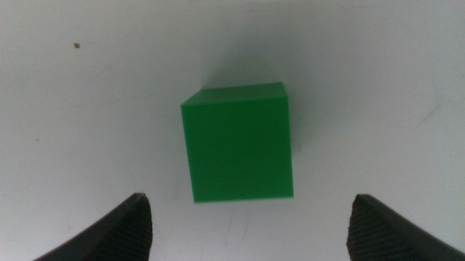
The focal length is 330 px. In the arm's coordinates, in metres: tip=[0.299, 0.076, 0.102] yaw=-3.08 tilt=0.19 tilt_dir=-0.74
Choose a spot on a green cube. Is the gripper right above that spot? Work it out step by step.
Green cube: pixel (236, 116)
Spot straight below the gripper: (256, 184)
Gap right in the image: about -0.010 m
Gap up in the image: about 0.032 m
Image right, in the arm's axes = (cos(yaw), sin(yaw)) = (cos(-3.08), sin(-3.08)) = (-0.998, -0.062)
Image up, in the arm's axes = (-sin(yaw), cos(yaw)) = (0.062, -0.998)
Move = gap right * image right + gap up * image up = -0.010 * (-0.998, -0.062) + 0.032 * (0.062, -0.998) = (0.012, -0.031) m
New position = tip + move = (0.299, 0.076) + (0.012, -0.031) = (0.311, 0.045) m
Distance to move = sqrt(0.012^2 + (-0.031)^2) = 0.033 m
Lined up (within 0.02 m)? 0.033 >= 0.02, so no
